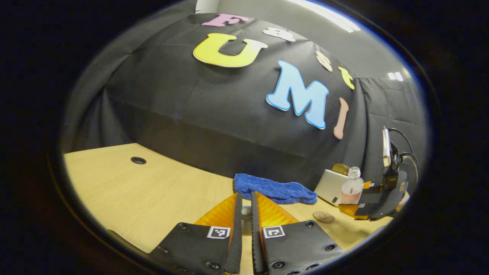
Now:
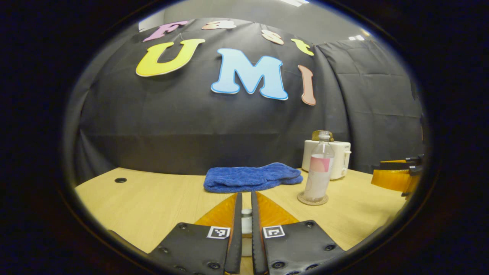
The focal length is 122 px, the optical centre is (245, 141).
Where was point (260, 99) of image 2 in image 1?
[303, 122]
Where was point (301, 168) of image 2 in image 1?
[313, 192]
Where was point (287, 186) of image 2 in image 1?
[303, 205]
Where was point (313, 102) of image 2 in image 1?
[341, 136]
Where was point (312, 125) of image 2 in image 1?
[333, 157]
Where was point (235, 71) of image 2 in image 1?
[290, 88]
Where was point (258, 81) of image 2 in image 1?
[306, 105]
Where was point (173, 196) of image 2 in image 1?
[203, 194]
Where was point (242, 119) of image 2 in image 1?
[283, 136]
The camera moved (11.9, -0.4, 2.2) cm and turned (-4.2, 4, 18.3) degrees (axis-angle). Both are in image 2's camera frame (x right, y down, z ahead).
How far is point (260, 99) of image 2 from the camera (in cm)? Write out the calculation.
Same point in image 1: (303, 122)
Lens distortion: too large to triangulate
Depth: about 50.9 cm
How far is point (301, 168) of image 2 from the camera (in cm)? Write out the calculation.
Same point in image 1: (313, 192)
Lens distortion: too large to triangulate
Depth: about 56.2 cm
